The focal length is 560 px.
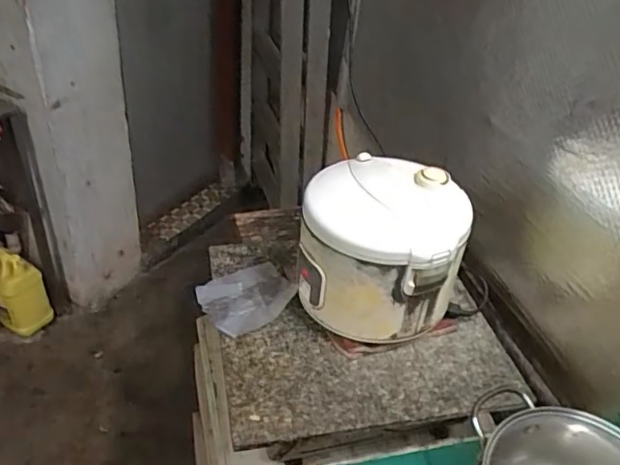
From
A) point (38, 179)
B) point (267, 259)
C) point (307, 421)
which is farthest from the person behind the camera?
point (38, 179)

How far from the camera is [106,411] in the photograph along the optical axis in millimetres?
1683

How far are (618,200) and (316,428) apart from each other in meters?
0.519

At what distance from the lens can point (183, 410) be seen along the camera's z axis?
1.655 m

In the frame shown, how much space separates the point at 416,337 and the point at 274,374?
239mm

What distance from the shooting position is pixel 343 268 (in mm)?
816

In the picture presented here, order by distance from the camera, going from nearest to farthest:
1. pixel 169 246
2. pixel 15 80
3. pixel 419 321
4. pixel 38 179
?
pixel 419 321, pixel 15 80, pixel 38 179, pixel 169 246

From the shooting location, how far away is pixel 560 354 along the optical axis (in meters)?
0.927

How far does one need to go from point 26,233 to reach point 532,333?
1.611 m

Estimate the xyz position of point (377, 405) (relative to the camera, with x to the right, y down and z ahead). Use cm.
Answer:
(10.1, 25.9, 84.1)

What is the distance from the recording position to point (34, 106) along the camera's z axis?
5.095 ft

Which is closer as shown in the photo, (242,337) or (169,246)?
(242,337)

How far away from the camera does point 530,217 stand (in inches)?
37.15

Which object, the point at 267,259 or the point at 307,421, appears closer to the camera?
the point at 307,421

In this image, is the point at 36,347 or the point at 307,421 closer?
the point at 307,421

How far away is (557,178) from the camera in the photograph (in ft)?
2.852

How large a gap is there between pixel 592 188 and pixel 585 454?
0.357m

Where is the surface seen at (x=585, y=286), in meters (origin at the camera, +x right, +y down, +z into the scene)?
(0.416, 0.082, 0.852)

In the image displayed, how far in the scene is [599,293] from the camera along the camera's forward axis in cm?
82.3

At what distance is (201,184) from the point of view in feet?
7.934

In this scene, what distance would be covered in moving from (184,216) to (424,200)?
5.178 ft

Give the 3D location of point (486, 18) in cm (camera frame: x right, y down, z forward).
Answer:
(34.4, -41.7, 110.0)

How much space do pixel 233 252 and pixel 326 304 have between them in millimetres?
296
